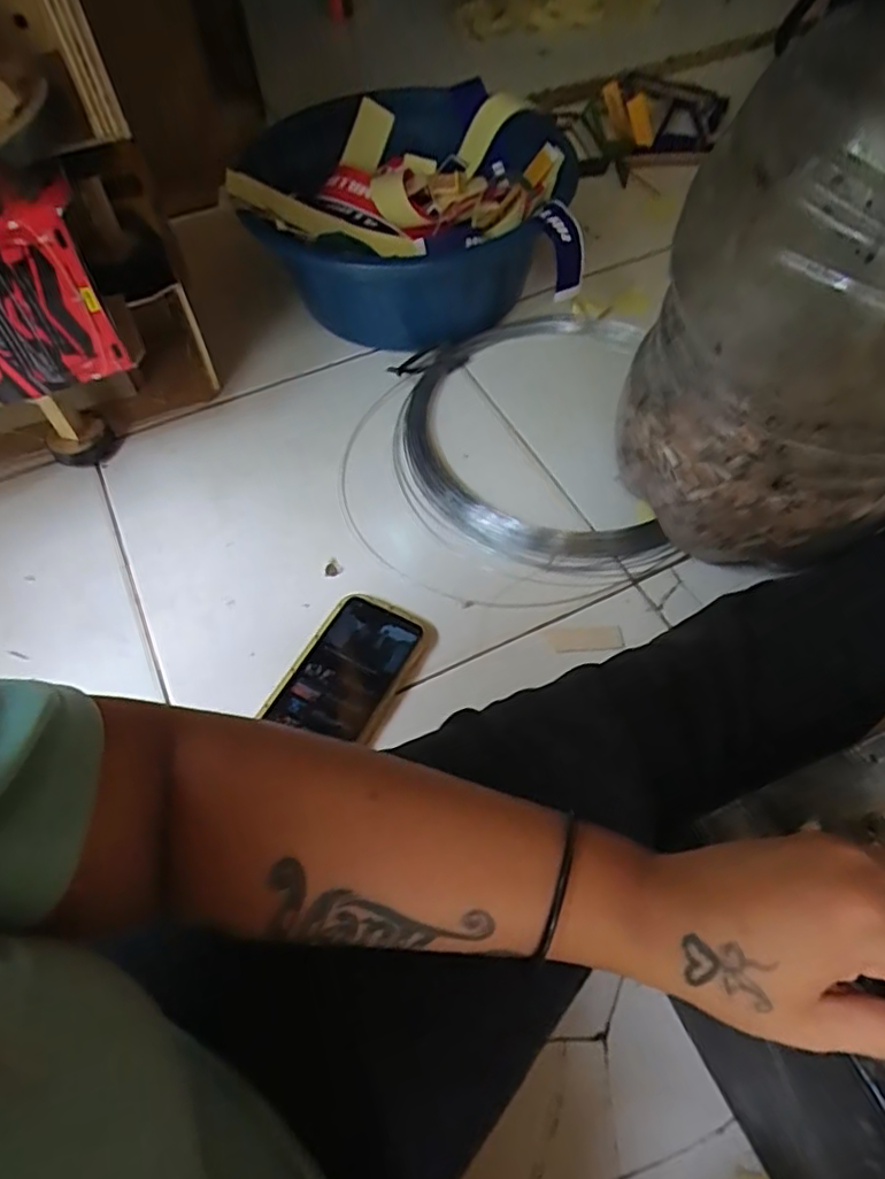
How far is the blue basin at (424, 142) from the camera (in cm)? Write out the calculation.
Edges: (224, 188), (576, 188)
True size: about 39.9 cm
Size in the image = 576 - 224 = 352 px
Focal length: about 680 px
Depth = focal length * true size / size in the image = 680 * 39.9 / 352 = 77.1 cm
